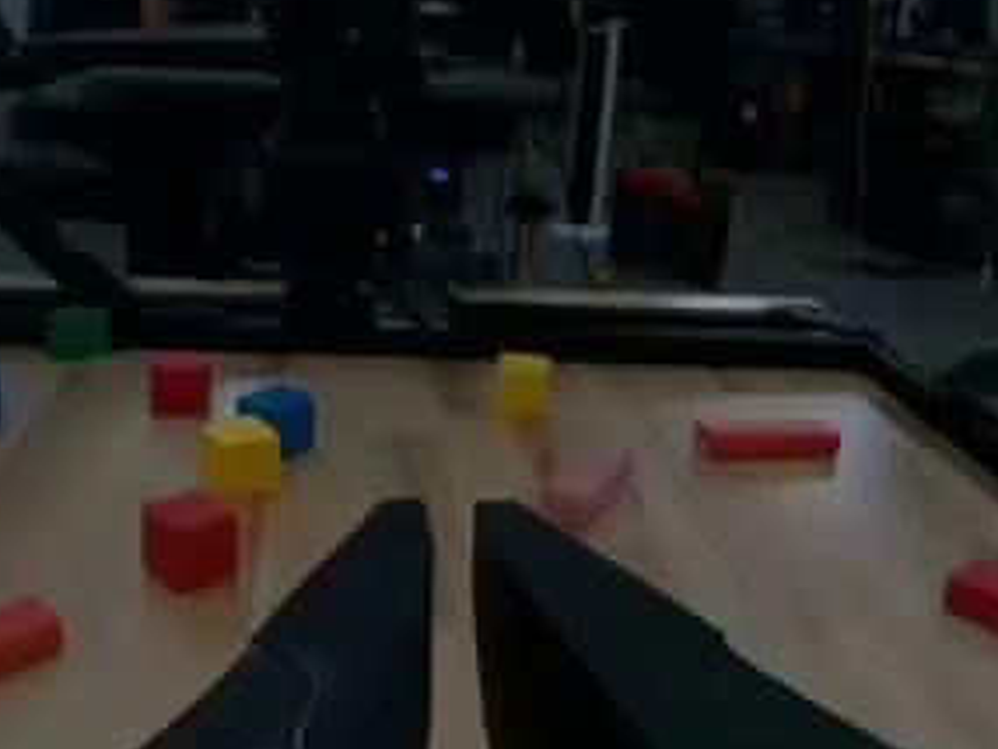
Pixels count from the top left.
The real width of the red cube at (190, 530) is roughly 3.9 centimetres.
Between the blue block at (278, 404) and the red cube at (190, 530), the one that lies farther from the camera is the blue block.
